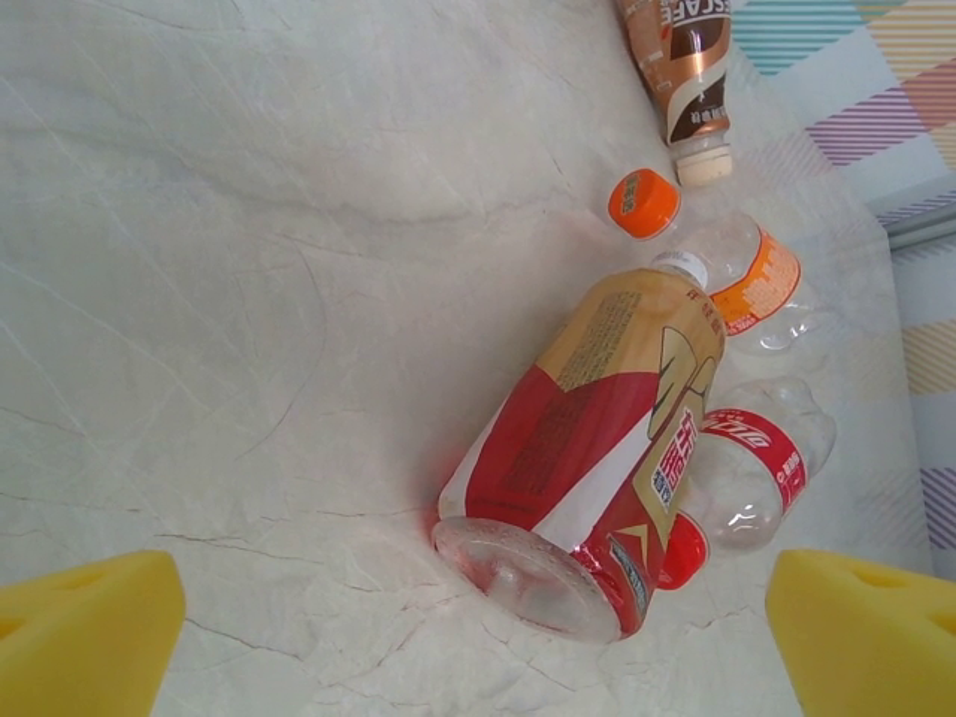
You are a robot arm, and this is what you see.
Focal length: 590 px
The small red-cap bottle at x=756, y=465: which way does the red-label bottle at x=589, y=465 have to move to get there, right or left?
Right.
From where the camera sits, is the small red-cap bottle at x=756, y=465 farther or closer than the red-label bottle at x=589, y=465?
Farther.
